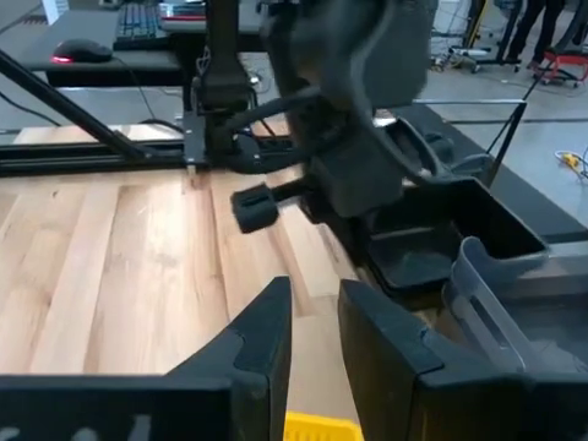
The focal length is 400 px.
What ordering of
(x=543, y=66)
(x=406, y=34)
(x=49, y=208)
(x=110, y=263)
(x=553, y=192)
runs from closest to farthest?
(x=406, y=34)
(x=110, y=263)
(x=49, y=208)
(x=553, y=192)
(x=543, y=66)

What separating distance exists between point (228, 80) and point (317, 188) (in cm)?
35.6

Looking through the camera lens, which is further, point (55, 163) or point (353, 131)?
point (55, 163)

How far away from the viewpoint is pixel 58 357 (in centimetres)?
36.4

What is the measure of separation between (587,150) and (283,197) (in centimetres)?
335.3

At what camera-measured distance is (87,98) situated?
904mm

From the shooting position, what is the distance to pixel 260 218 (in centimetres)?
30.6

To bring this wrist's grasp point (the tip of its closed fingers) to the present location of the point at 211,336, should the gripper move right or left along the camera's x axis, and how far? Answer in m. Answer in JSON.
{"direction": "left", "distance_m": 0.091}

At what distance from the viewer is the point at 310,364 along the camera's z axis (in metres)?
0.385

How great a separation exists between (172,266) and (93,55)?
639 millimetres

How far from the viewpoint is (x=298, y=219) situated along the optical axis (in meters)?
0.566

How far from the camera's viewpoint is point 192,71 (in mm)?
916

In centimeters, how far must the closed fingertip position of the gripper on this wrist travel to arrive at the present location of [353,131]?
17.6

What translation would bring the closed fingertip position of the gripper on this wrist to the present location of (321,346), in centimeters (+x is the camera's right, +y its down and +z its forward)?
(2.1, 10.8, 29.4)

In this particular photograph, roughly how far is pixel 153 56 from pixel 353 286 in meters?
0.973

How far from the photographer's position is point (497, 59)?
4258 mm

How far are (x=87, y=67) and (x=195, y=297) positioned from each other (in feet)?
2.221

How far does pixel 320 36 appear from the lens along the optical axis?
219mm

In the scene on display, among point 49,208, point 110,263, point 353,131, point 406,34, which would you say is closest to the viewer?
point 406,34

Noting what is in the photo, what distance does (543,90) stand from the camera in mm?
3914

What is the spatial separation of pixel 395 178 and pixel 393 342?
0.224m

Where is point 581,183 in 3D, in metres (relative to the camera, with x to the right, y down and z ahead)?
(1.767, -0.229, 2.478)

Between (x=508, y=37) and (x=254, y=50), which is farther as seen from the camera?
(x=508, y=37)

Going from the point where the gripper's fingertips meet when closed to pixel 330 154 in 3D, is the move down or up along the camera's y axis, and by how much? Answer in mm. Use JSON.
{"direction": "up", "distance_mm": 65}

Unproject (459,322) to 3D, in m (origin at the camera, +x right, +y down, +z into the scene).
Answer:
(0.116, 0.071, 0.279)

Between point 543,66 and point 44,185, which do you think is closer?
point 44,185

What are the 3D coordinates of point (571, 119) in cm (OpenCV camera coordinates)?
(230.3, -83.8, 334.4)
